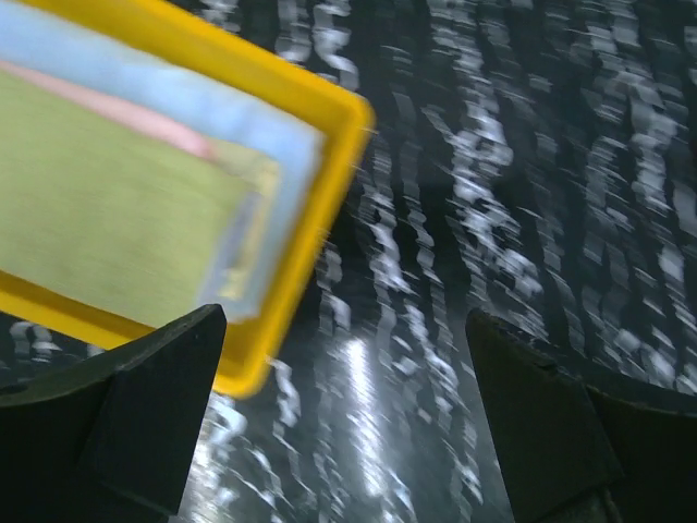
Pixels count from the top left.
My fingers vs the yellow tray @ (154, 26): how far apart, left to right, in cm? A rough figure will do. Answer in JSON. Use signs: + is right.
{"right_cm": -15}
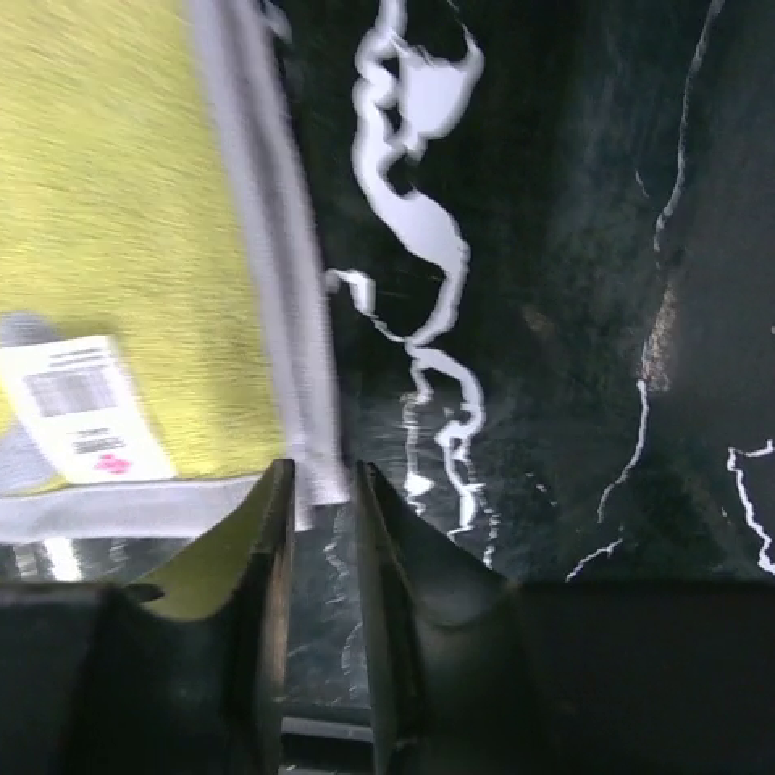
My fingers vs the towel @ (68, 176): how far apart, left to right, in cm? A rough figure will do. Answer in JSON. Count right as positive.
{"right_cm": -6}
